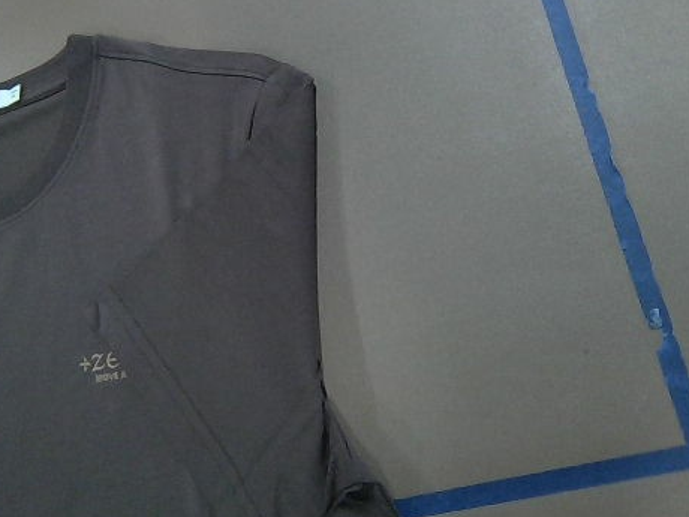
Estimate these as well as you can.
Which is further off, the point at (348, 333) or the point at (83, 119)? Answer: The point at (83, 119)
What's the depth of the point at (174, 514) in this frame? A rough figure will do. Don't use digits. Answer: Thirty-seven centimetres
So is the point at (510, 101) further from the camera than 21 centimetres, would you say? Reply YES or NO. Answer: YES
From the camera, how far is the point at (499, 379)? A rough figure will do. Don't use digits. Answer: Thirty-three centimetres
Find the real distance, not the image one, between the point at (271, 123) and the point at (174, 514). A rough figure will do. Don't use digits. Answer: Twenty-two centimetres
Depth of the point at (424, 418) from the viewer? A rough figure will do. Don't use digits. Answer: Thirty-four centimetres
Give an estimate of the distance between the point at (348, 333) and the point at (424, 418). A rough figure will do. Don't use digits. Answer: Six centimetres
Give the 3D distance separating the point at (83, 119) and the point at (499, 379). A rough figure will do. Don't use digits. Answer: Thirty centimetres
